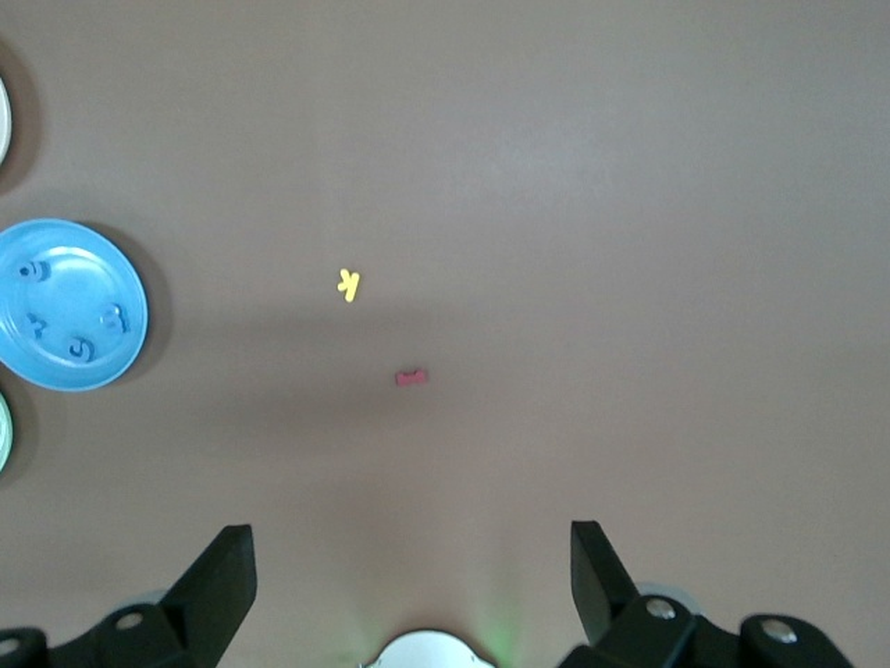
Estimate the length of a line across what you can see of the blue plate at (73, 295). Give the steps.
True size ≈ 19.5 cm
Edges: (73, 223), (73, 390)
Size in the image = 390 - 223 = 167 px
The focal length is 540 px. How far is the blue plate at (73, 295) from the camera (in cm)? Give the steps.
Distance = focal length × true size / size in the image = 540 × 19.5 / 167 = 63.1 cm
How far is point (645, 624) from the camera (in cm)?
10.0
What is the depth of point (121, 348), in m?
0.635
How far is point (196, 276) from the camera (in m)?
0.628
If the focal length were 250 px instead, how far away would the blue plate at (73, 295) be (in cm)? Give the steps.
Distance = focal length × true size / size in the image = 250 × 19.5 / 167 = 29.2 cm
